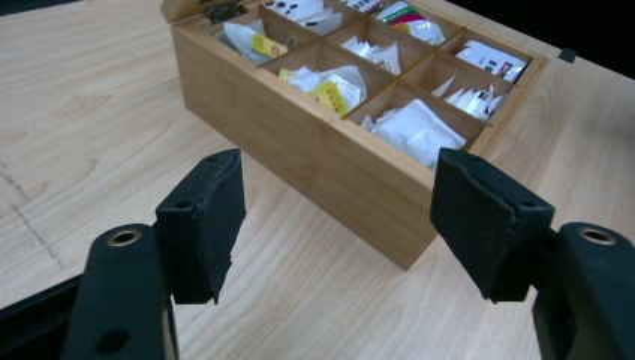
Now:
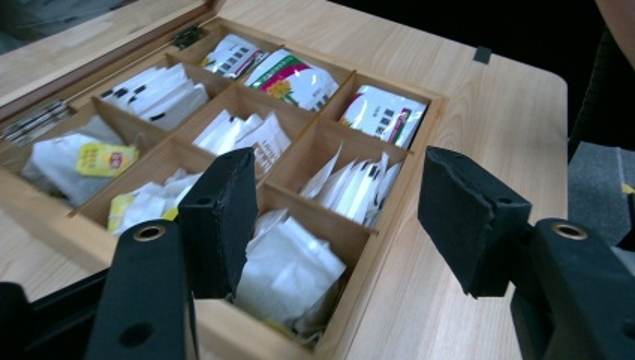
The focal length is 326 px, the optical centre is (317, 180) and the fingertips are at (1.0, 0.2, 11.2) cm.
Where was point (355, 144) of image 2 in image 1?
[466, 75]
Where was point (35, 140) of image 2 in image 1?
[220, 22]
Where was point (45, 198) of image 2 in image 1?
[238, 54]
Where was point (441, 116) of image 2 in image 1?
[541, 70]
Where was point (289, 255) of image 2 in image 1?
[423, 123]
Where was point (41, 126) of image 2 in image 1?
[222, 16]
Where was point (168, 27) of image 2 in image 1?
out of view
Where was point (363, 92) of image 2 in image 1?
[470, 45]
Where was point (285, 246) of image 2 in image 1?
[420, 116]
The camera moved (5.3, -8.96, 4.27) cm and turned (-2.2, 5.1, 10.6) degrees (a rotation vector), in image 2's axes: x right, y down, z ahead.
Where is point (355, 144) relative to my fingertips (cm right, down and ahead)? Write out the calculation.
Match in image 1: (466, 75)
Lens distortion: small
Corrected for the turn = (466, 75) rotated by (2.2, -5.1, -10.6) degrees = (412, 42)
Disparity in y = 42 - 144 = -102 px
Pixels from centre = 42 - 180 = -138 px
Depth = (focal length * move down - pixels from centre * move ahead) / disparity = (326 * (-8.96) - (-138) * 4.27) / (-102) = (-2920.96 - (-589.26)) / (-102) = -2331.7 / (-102) = 22.9 cm
Right of the camera = (x - centre x) * depth / focal length = (355 - 317) * 22.9 / 326 = 2.7 cm
Down from the camera = (y - centre y) * depth / focal length = (144 - 180) * 22.9 / 326 = -2.5 cm
Offset = (right, down, depth) - fingertips = (2.7, -2.5, 22.9) - (1.0, 0.2, 11.2) = (1.7, -2.7, 11.7) cm
Between the fingers? no
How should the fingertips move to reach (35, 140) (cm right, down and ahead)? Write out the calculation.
Match in image 1: (220, 22)
Lens distortion: small
Corrected for the turn = (220, 22) rotated by (2.2, -5.1, -10.6) degrees = (155, 25)
Disparity in x = 155 - 35 = 120 px
Pixels from centre = 155 - 317 = -162 px
Depth = (focal length * move right - pixels from centre * move ahead) / disparity = (326 * 5.3 - (-162) * 4.27) / 120 = (1727.8 - (-691.74)) / 120 = 2419.54 / 120 = 20.2 cm
Right of the camera ≈ -17.7 cm
Down from the camera ≈ -2.5 cm
Offset = (right, down, depth) - fingertips = (-17.7, -2.5, 20.2) - (1.0, 0.2, 11.2) = (-18.7, -2.7, 9.0) cm
Between the fingers? no
